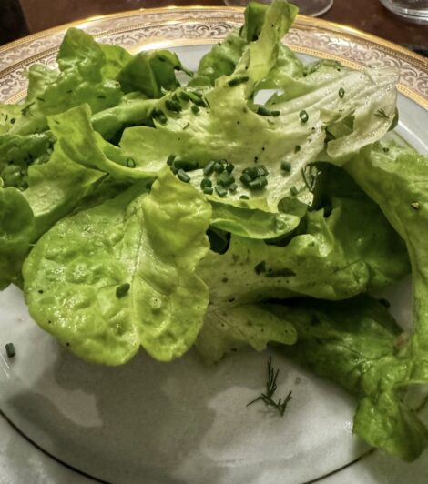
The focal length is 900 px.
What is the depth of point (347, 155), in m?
0.40
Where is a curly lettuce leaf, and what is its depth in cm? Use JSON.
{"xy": [268, 133], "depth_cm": 39.6}
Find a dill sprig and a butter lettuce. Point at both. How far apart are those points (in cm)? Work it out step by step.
Dill sprig: at (271, 391), depth ≈ 40.1 cm
Butter lettuce: at (314, 253), depth ≈ 38.6 cm
Difference in the image plane ≈ 6.4 cm
Depth difference = 40.1 - 38.6 = 1.5 cm
Straight-line distance = √(difference in the image plane² + depth difference²) = √(6.4² + 1.5²) = 6.6 cm
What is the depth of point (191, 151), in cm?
38.9
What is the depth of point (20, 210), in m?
0.36
